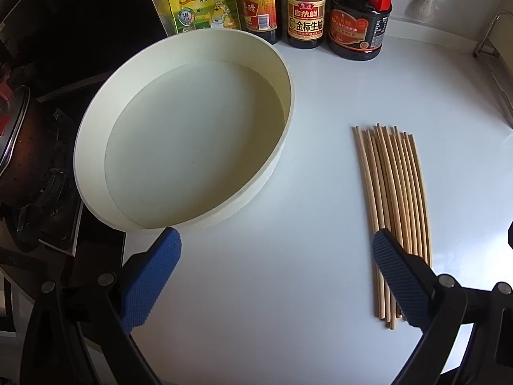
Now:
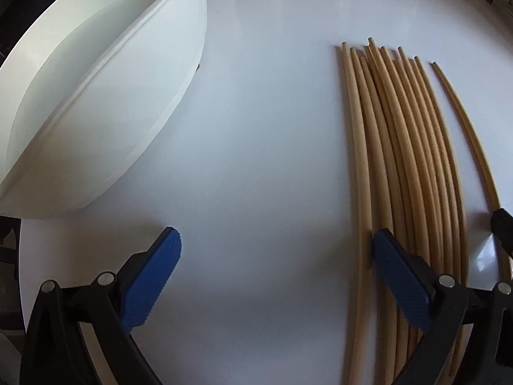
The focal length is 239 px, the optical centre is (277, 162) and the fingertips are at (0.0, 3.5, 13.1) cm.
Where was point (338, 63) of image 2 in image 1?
[355, 142]
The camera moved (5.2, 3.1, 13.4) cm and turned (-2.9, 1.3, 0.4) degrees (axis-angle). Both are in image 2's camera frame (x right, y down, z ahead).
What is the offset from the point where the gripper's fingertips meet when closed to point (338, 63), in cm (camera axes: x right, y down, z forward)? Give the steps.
Same point in image 1: (355, 142)
Lens distortion: too large to triangulate
Estimated depth ≈ 16.2 cm
Right of the camera ≈ 4.5 cm
Down from the camera ≈ -7.3 cm
From the fingertips = (right, down, depth) − fingertips = (4.5, -7.3, 16.2) − (0.0, 3.5, 13.1) = (4.5, -10.8, 3.1) cm
Would the fingertips close on that exact spot? no
